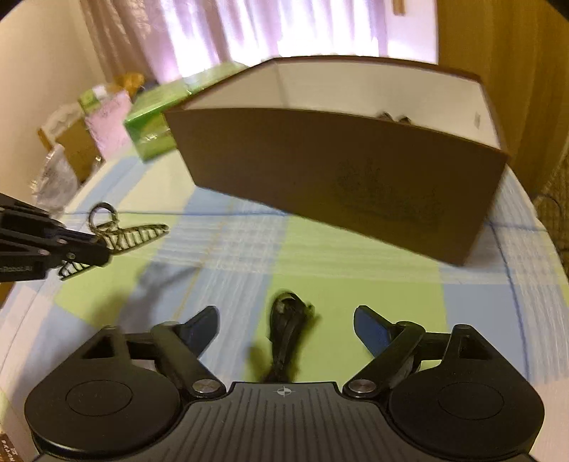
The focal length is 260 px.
camera to the point at <287, 358> distance pls
Depth: 17.2 cm.
What's the camera's distance to the point at <469, 415>?
Somewhere near 3.7 cm.
please estimate depth for the point at <439, 113>
Looks like 30.1 cm.
What's the distance to the point at <501, 304> from the camera position?
Depth: 16.1 cm.
Find the distance between the point at <393, 51> and the camera.
About 93.2 cm from the camera.
